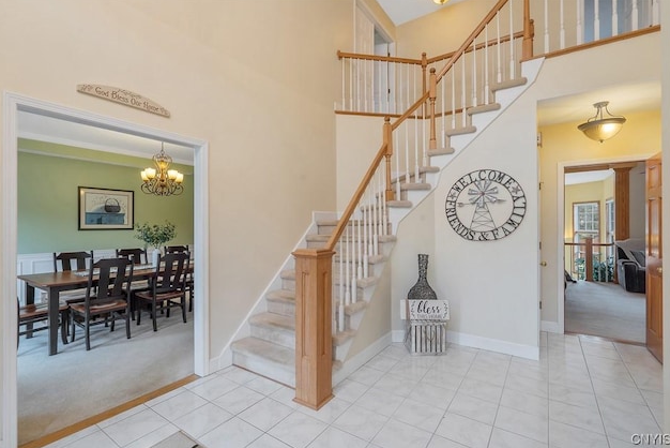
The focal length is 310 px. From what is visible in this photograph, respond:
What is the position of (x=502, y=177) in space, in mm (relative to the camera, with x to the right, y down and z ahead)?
(1798, -501, 3298)

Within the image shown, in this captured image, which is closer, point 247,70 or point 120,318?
point 247,70

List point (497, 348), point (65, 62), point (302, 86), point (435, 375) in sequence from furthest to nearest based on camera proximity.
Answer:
point (302, 86) → point (497, 348) → point (435, 375) → point (65, 62)

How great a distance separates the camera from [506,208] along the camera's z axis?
3278 mm

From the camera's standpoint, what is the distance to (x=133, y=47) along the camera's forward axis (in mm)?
2336

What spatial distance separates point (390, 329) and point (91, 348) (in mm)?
3419

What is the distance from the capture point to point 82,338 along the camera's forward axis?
12.5 ft

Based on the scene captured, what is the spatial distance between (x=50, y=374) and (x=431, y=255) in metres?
4.07

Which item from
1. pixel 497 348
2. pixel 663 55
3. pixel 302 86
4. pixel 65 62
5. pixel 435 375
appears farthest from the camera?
pixel 302 86

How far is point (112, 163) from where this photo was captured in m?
5.99

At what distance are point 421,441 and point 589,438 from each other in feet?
3.52

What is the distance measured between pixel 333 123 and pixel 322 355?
10.9ft

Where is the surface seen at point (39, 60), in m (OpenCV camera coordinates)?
(-1.87, -1.03, 1.91)

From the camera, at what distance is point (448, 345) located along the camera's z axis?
11.6ft

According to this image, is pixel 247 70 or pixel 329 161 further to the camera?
pixel 329 161

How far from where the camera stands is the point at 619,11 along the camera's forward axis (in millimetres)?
4430

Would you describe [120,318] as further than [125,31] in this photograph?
Yes

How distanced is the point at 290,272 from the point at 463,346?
7.10 feet

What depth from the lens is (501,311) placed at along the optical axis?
132 inches

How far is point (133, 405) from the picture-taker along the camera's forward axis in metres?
2.36

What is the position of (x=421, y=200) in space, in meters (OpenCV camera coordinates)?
(1.03, -0.28, 3.66)

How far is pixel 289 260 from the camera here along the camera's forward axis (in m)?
3.81

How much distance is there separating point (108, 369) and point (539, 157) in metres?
5.63
